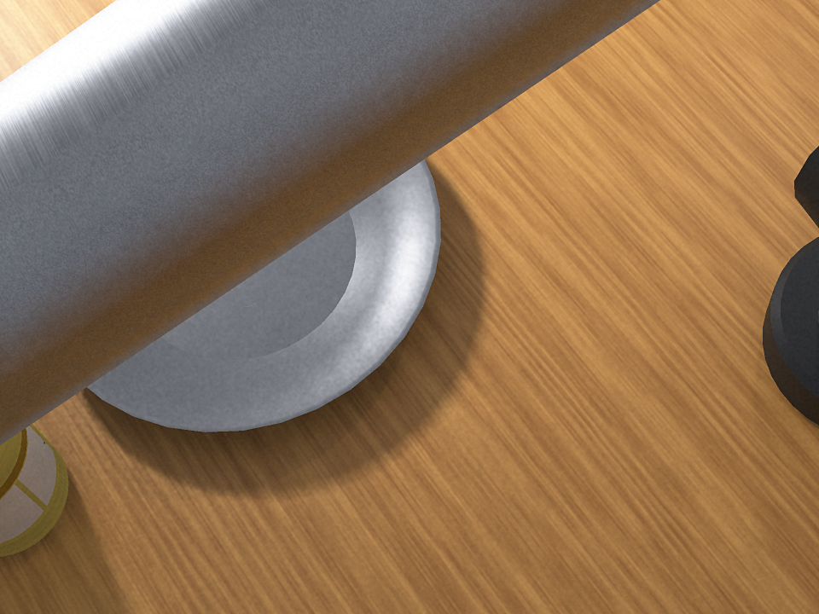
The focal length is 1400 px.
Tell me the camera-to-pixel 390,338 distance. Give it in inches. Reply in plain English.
About 26.7in.

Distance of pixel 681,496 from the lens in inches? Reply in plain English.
25.8in, roughly.

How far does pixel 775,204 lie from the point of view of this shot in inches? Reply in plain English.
Pixel 775,204 sits about 28.2in away.

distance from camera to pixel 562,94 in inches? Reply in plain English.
Maybe 29.7in.

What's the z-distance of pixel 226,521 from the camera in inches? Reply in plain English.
I'd say 26.4in.

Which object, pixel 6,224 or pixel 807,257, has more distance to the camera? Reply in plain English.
The farther one is pixel 807,257.

